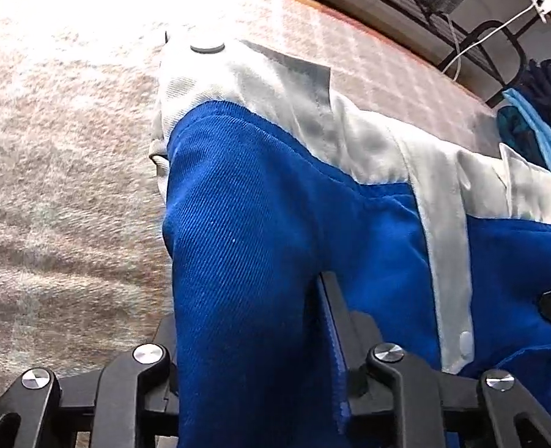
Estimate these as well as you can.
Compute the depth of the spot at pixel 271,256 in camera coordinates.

4.0 inches from the camera.

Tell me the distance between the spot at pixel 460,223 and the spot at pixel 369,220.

About 2.1 inches apart.

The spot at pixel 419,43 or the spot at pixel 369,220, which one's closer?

That's the spot at pixel 369,220.

